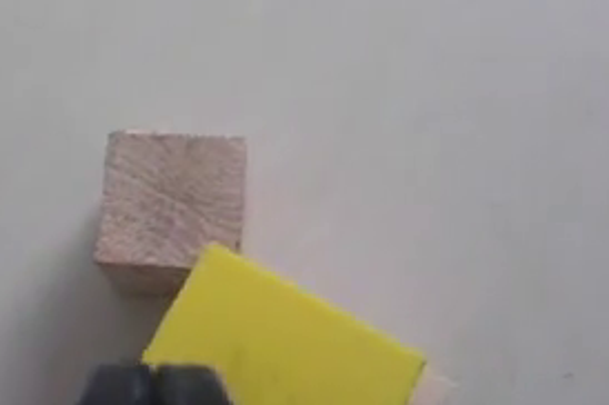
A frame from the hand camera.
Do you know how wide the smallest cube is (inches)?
My estimate is 1.9 inches.
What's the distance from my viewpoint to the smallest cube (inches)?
About 14.7 inches.
